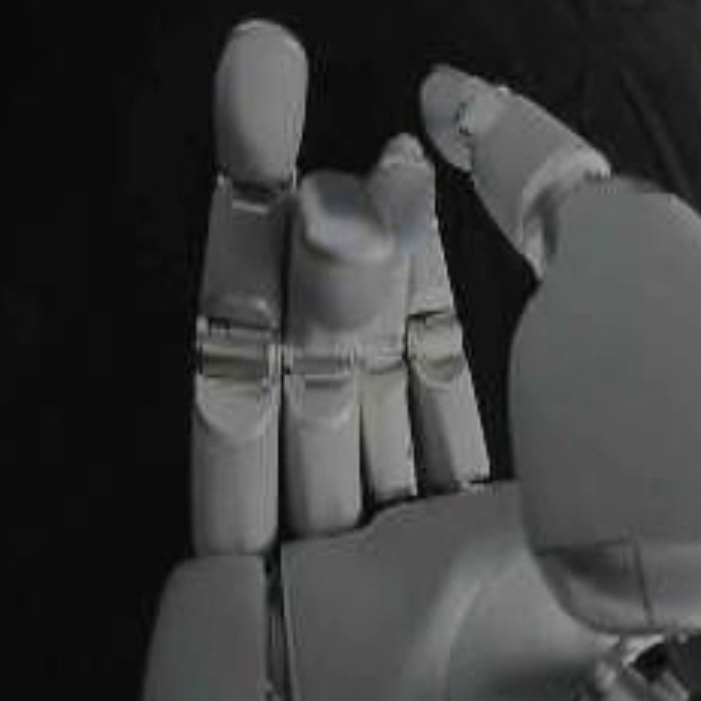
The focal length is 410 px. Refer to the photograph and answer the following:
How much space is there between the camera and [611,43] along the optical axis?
688 millimetres

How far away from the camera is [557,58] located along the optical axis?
2.157 ft

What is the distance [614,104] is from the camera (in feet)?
2.32

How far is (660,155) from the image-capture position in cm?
76.2

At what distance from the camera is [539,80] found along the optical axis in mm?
653

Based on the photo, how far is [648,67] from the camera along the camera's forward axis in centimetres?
72.7

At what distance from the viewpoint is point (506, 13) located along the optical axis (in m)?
0.62
